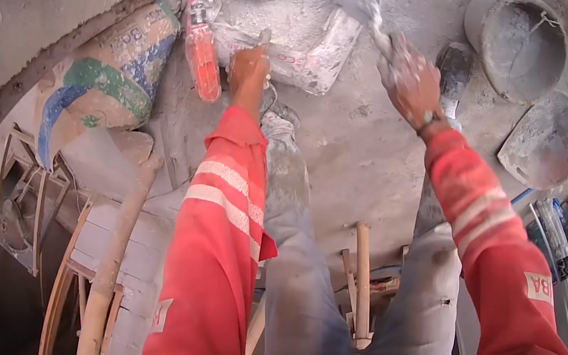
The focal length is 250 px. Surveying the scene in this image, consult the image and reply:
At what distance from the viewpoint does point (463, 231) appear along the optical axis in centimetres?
27.6

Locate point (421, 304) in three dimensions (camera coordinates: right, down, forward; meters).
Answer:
(0.260, 0.248, 0.391)

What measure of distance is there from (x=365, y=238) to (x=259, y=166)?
0.973 metres

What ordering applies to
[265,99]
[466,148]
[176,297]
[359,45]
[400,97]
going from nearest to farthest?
[176,297]
[466,148]
[400,97]
[359,45]
[265,99]

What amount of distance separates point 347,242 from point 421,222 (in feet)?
3.208

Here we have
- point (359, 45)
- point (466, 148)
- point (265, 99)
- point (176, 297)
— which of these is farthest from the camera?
point (265, 99)

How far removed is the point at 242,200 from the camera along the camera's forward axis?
0.266m

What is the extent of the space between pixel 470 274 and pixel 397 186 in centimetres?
77.1

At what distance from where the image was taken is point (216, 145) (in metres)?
0.303

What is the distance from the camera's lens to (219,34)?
1.471 feet

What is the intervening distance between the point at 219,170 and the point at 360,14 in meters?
0.374

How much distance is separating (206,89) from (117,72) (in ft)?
0.640

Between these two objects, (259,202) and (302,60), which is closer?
(259,202)

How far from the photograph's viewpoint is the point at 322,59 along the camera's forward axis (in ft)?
1.593

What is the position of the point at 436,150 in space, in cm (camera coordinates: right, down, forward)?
(20.8, -3.4, 29.9)

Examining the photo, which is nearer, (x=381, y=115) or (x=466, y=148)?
(x=466, y=148)

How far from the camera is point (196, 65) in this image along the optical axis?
1.455 feet

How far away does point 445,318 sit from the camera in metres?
0.356

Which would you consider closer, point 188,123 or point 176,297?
point 176,297

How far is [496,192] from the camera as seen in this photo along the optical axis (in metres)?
0.247

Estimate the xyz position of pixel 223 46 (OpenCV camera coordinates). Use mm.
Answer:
(-130, -276, 476)

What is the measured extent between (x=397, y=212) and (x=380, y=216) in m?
0.086

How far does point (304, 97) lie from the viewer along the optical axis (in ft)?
2.330
